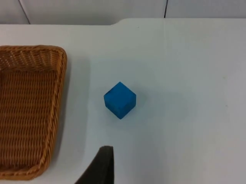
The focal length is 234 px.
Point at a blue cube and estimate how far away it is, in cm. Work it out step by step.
Location: (120, 99)
Edges: (109, 110), (130, 89)
Span in the image = √((130 − 109)² + (110 − 89)²) = 30 px
Physical span ≈ 6.6 cm
Depth = focal length × physical span / span in the image = 234 × 6.6 / 30 = 51.5 cm
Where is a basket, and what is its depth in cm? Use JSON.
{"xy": [54, 96], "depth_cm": 47.6}
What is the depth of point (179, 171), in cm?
45.7
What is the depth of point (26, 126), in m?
0.503
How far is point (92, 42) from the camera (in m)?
0.623
